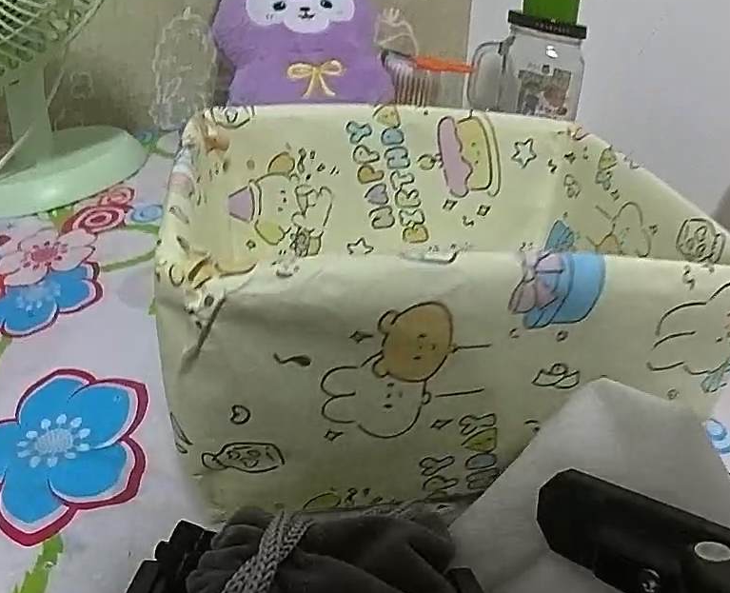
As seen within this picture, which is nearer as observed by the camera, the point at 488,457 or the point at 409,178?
the point at 488,457

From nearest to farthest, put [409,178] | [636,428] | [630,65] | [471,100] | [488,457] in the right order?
[636,428]
[488,457]
[409,178]
[471,100]
[630,65]

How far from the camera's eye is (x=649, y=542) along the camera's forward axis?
8.9 cm

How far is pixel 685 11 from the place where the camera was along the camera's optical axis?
0.603m

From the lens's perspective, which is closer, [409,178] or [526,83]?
[409,178]

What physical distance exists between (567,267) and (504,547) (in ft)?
0.235

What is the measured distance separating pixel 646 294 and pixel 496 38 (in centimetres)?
52.7

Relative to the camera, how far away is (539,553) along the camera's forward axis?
0.382ft

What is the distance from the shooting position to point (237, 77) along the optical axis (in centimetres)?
46.0

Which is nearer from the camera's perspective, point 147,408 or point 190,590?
point 190,590

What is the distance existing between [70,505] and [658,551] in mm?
188

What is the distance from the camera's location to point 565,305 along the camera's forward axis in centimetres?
15.0

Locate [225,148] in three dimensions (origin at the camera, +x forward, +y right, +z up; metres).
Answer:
(0.251, -0.060, 0.068)

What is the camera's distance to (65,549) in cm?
16.6

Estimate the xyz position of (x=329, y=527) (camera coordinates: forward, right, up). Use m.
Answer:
(0.106, -0.006, -0.044)

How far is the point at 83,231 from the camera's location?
36.5cm

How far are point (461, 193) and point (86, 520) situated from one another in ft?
0.739

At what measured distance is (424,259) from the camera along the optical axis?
138 millimetres

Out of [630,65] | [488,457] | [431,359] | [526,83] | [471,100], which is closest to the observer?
[431,359]

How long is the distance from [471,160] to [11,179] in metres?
0.350

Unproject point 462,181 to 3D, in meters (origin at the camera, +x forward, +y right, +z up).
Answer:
(0.288, 0.049, 0.059)

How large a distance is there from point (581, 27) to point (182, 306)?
48.2 centimetres

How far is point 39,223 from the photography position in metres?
0.378
